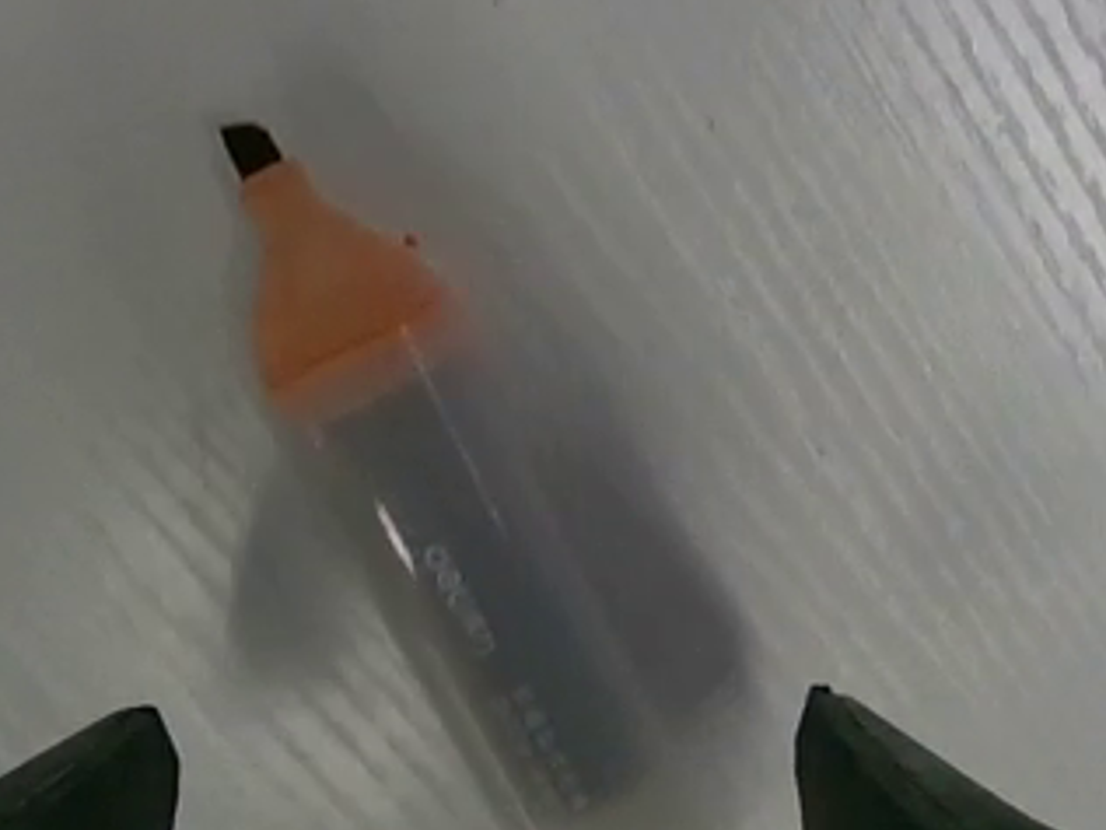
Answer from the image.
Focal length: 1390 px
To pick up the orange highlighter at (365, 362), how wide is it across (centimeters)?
2.1 cm
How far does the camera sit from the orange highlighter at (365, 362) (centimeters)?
15.3 cm
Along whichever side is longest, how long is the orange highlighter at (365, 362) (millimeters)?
89 mm
